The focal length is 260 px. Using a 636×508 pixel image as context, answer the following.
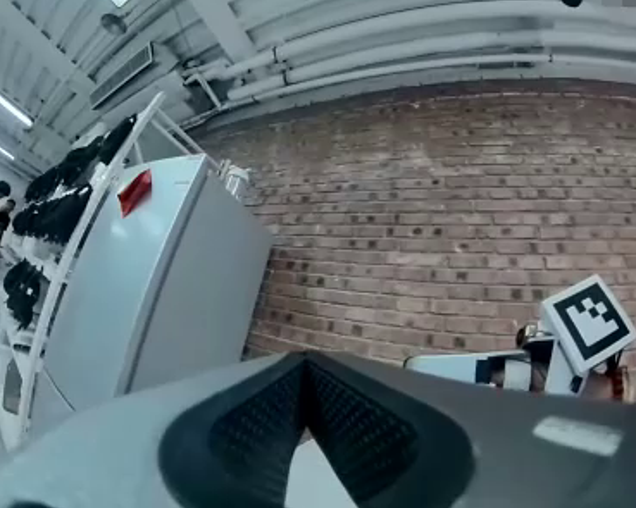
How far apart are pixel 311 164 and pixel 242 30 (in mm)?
1232

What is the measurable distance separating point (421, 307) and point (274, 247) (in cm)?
72.9

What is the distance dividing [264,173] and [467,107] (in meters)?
1.24

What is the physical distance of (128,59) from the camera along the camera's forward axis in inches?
59.10

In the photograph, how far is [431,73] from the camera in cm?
130.2

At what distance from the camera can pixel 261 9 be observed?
1343mm

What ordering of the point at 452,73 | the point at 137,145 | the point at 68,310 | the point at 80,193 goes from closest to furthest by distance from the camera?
the point at 68,310, the point at 80,193, the point at 137,145, the point at 452,73

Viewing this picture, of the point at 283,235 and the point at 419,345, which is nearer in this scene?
the point at 419,345

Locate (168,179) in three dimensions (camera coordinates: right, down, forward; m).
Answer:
(-0.486, -0.238, 0.741)

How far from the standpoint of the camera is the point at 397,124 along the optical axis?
4.294 feet

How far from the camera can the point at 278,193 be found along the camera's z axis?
1412mm

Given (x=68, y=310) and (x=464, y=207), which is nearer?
(x=68, y=310)

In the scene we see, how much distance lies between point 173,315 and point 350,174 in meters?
1.03

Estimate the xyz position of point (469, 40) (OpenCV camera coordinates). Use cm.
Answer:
(81.4, -108.9, 100.5)

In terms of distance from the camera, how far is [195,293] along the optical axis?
0.76m

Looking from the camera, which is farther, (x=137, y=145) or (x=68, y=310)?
(x=137, y=145)

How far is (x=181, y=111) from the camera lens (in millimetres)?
1908

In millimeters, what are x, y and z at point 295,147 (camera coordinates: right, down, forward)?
(-133, -663, 1518)

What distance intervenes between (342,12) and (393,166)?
1.17 meters

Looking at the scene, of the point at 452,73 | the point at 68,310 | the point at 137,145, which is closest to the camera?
the point at 68,310

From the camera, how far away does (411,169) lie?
1.18m

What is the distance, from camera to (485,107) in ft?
3.79

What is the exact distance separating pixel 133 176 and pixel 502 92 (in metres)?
1.89
